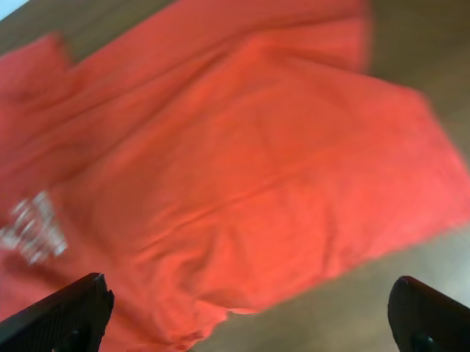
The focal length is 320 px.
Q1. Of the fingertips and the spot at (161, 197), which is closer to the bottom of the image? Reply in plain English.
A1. The fingertips are nearer the bottom of the image than the spot at (161, 197).

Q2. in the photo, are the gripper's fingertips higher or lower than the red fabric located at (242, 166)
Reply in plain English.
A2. The gripper's fingertips are lower in the photo.

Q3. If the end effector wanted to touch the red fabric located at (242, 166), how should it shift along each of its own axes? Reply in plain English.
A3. The gripper should go 0.010 meters to the left, 0.086 meters down and 0.300 meters forward.

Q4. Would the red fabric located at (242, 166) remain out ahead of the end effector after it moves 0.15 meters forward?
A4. yes

